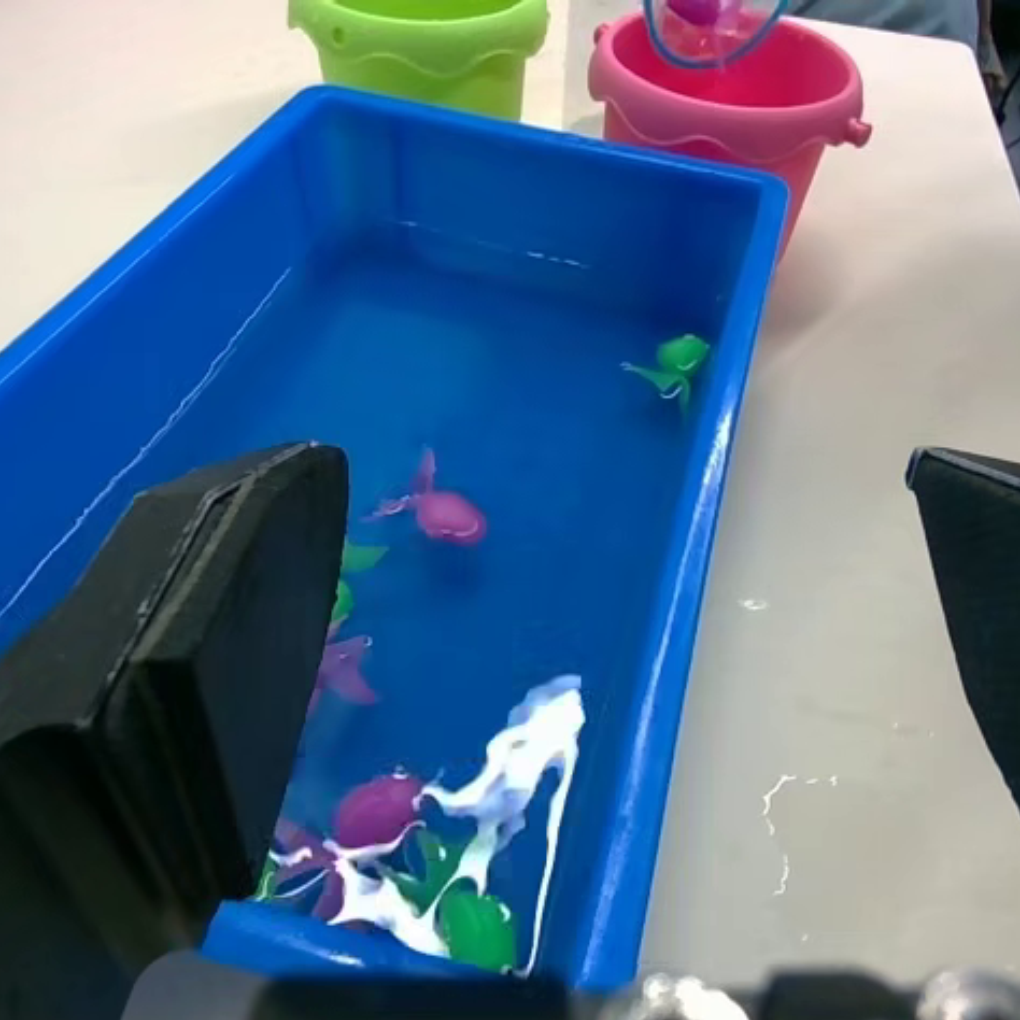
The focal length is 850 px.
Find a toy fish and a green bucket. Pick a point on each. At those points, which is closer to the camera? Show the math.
Toy fish: at (683, 353), depth: about 32.9 cm
Green bucket: at (435, 52), depth: about 36.9 cm
Depths: 32.9 < 36.9
Closer: toy fish
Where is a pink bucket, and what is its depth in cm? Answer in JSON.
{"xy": [765, 112], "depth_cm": 33.6}
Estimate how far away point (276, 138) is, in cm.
31.9
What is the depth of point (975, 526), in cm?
8.6
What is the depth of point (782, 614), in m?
0.280
